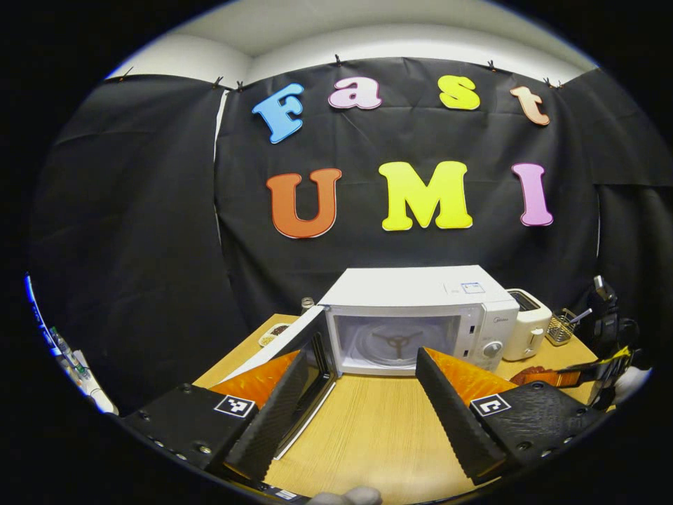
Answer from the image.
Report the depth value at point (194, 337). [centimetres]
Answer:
75.1 centimetres.
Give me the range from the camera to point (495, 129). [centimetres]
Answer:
59.6 centimetres.
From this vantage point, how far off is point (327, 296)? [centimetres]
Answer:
45.6 centimetres.
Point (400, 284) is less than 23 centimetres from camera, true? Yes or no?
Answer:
No.
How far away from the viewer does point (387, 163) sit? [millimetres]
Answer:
751 millimetres.
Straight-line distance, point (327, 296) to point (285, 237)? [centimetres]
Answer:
46.6 centimetres.
